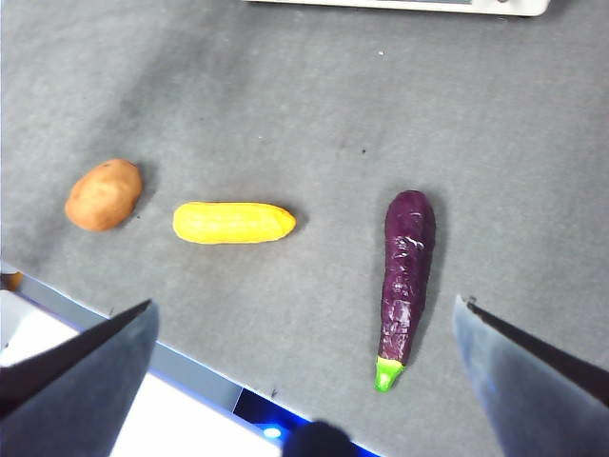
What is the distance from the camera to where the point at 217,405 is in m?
0.41

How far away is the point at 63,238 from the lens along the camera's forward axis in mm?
545

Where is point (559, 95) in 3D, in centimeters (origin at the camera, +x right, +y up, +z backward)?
(21.9, 11.7, -38.3)

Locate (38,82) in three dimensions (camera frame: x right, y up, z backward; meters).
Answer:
(-0.424, 0.225, -0.666)

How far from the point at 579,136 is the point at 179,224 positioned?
379 millimetres

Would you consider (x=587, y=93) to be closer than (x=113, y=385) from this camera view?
No

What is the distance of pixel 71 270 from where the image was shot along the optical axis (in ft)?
1.72

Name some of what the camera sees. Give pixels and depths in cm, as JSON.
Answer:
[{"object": "grey table", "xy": [314, 113], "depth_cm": 46.9}, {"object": "dark purple eggplant", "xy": [405, 277], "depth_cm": 34.6}]

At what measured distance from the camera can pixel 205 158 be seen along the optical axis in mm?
504

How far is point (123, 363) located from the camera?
0.11 m

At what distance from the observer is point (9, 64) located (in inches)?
28.02

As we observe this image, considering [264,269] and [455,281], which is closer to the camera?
[455,281]

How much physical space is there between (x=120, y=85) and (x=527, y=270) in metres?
0.56

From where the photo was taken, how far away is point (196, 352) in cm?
43.2

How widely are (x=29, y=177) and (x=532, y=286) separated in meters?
0.64

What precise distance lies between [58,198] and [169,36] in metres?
0.27

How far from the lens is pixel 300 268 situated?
42.1 centimetres

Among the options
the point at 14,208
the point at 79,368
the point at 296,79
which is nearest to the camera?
the point at 79,368
